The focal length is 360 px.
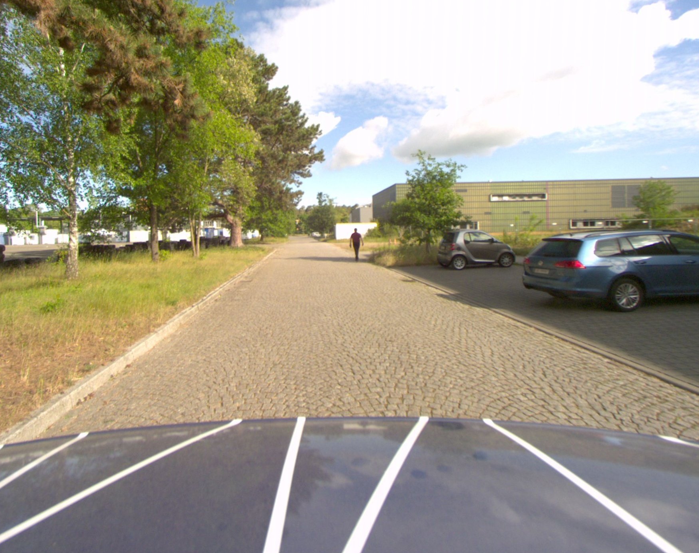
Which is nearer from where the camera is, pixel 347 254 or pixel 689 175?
pixel 347 254

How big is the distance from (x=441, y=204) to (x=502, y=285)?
8.12 metres

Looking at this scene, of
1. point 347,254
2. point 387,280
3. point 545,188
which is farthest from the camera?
point 545,188

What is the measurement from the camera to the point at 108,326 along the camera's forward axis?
528 centimetres

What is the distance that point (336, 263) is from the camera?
19047mm

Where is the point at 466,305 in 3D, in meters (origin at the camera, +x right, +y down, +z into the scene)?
(2.63, 0.63, 9.03)

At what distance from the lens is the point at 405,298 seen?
9489mm

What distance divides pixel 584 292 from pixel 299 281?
7.87m

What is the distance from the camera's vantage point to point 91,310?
5714 millimetres

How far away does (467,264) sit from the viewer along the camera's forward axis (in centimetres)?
1497

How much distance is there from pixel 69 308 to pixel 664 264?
10.6 metres

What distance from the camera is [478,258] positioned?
14.8m

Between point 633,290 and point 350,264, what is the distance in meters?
12.4

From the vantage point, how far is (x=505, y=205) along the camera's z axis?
239ft

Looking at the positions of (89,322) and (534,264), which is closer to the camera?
(89,322)

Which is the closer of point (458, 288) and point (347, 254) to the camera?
point (458, 288)

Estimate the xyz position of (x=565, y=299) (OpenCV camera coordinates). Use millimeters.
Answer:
(3958, 376, 7490)

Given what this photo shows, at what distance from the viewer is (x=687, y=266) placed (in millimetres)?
7480

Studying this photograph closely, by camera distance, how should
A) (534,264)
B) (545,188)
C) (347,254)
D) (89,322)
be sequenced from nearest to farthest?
(89,322) < (534,264) < (347,254) < (545,188)

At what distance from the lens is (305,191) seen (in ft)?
113

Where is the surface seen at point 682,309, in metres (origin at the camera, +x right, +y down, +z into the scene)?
(6.38, 0.57, 8.12)

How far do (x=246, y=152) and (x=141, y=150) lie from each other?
6288mm

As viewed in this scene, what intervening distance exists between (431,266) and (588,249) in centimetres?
955
